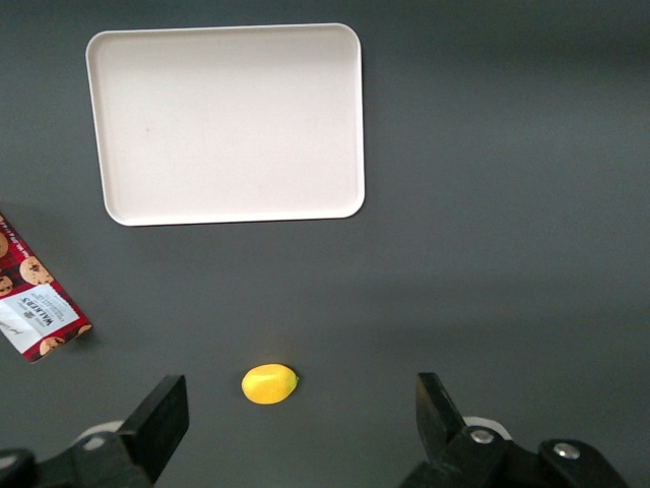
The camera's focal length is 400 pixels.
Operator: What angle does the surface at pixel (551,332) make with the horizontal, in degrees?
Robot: 0
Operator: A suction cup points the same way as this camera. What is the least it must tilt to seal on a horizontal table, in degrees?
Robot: 9
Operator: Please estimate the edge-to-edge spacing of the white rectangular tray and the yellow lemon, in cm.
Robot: 22.0
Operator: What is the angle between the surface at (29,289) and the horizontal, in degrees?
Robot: 79
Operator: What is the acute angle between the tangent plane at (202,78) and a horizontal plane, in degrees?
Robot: 0
